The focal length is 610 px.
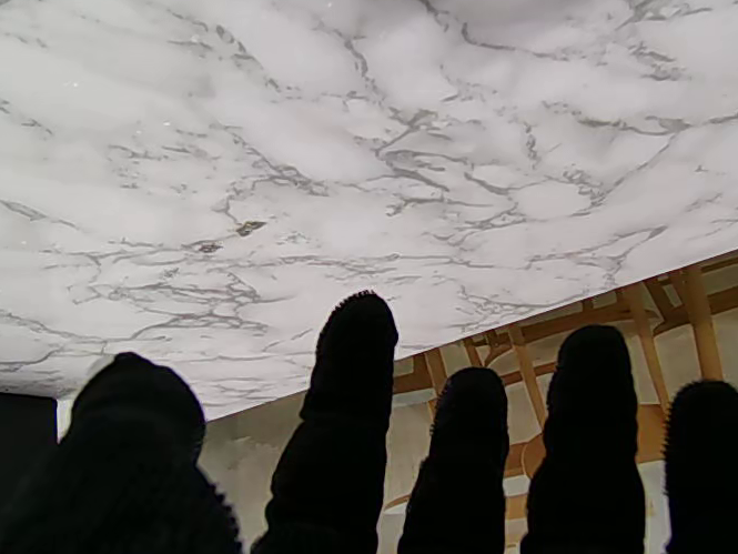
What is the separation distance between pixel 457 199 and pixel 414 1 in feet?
0.385

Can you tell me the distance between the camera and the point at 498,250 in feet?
1.101

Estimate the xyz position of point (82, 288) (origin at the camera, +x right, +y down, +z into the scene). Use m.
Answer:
(-0.132, 0.006, 0.296)

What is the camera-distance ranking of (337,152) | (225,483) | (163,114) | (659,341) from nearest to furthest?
(163,114) → (337,152) → (659,341) → (225,483)

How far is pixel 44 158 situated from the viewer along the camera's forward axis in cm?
20.3

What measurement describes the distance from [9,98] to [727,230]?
37.1 cm

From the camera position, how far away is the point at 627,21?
0.594 feet

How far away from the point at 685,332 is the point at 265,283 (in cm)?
45.8

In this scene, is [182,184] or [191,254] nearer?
[182,184]

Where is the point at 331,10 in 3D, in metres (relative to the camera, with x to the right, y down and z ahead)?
(-0.009, -0.068, 0.163)

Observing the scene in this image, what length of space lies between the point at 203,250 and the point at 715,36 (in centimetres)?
21.6

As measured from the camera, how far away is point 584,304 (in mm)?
624

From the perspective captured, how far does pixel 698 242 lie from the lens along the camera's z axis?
1.233 feet

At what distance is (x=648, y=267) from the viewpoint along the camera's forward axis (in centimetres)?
40.3

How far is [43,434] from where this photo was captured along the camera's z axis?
461mm

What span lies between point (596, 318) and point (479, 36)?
49.8 cm

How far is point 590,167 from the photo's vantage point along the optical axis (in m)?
0.263

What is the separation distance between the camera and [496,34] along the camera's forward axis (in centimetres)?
17.9

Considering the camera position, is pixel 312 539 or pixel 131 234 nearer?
pixel 312 539

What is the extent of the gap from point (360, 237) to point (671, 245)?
0.696 ft

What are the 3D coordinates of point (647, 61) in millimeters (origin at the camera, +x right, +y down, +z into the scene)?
(93, -72, 199)

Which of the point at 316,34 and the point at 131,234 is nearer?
the point at 316,34

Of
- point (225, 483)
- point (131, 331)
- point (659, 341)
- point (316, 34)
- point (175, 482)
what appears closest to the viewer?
point (175, 482)
